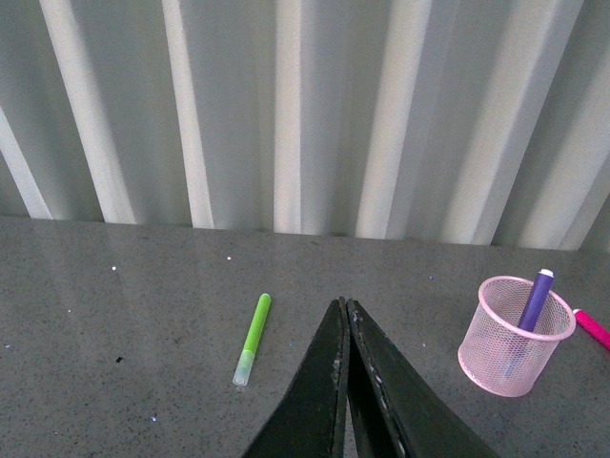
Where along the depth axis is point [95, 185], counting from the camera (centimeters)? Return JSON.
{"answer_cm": 64}
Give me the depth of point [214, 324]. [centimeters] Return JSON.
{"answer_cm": 47}
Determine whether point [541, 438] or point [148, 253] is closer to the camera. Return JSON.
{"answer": "point [541, 438]"}
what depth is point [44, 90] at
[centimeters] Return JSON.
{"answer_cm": 59}
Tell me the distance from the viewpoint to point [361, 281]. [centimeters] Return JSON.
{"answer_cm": 56}
